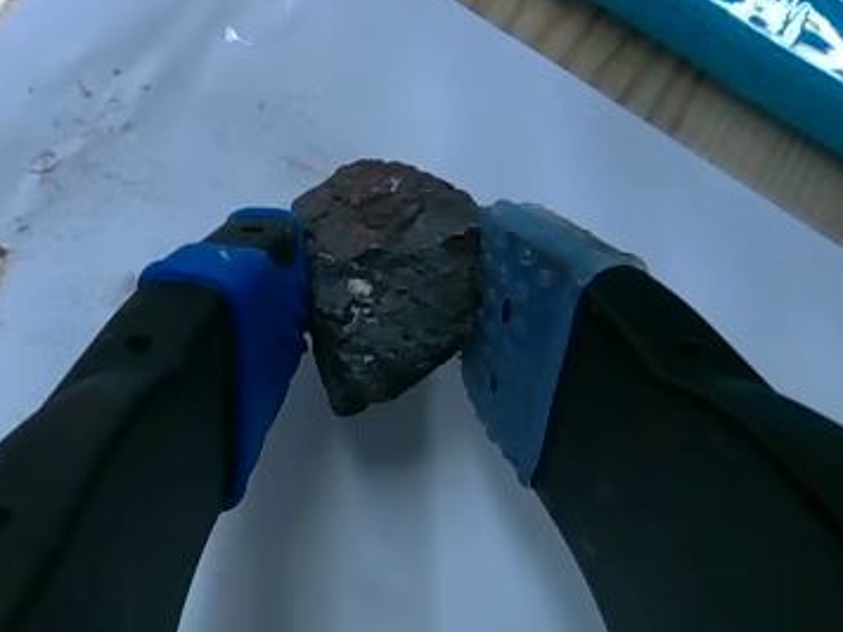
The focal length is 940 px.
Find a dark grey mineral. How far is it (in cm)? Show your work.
Position in the image: (396, 233)
Endpoints: (380, 161), (410, 386)
Size in the image = sqrt((410 - 380)^2 + (386 - 161)^2) = 227 px
Actual size: about 3.3 cm
Distance = focal length * actual size / size in the image = 940 * 3.3 / 227 = 13.7 cm
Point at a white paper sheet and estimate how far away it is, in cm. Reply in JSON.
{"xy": [211, 48], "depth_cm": 13.4}
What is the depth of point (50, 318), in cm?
12.6
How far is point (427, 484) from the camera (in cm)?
12.3
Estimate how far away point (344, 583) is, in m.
0.12
